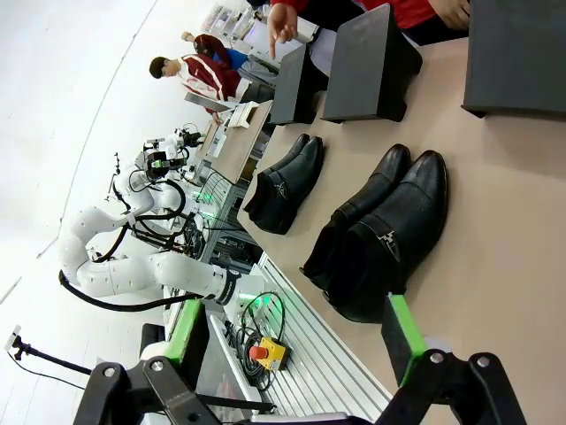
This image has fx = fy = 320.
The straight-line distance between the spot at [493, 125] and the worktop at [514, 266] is 8.2 in.
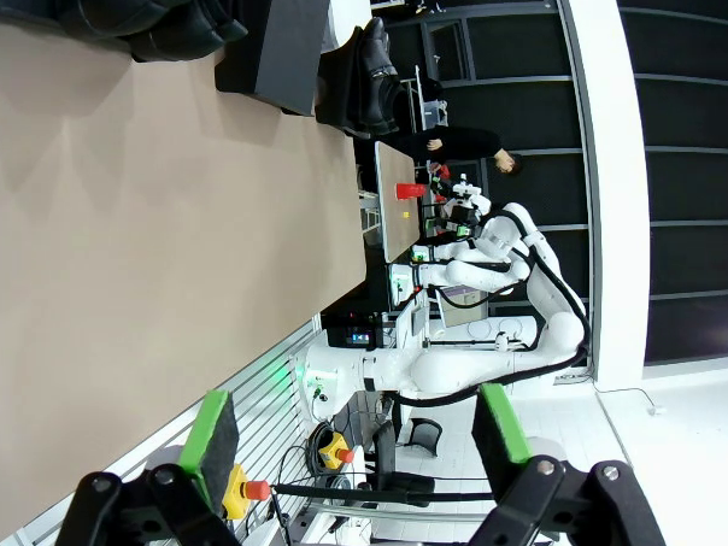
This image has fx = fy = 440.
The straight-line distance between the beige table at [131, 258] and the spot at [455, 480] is 124.0 in.
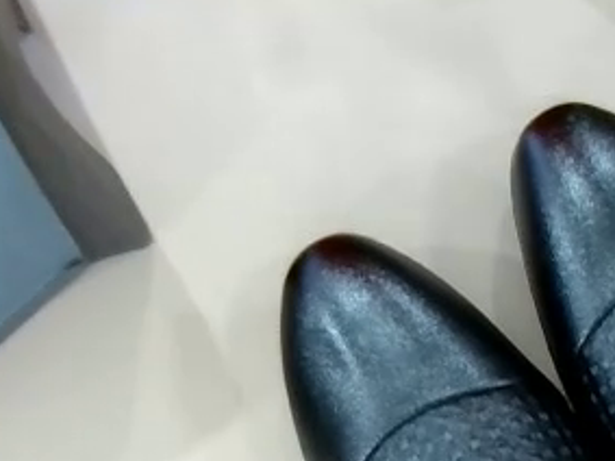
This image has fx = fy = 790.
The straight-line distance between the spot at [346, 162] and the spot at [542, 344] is 3.6 in.
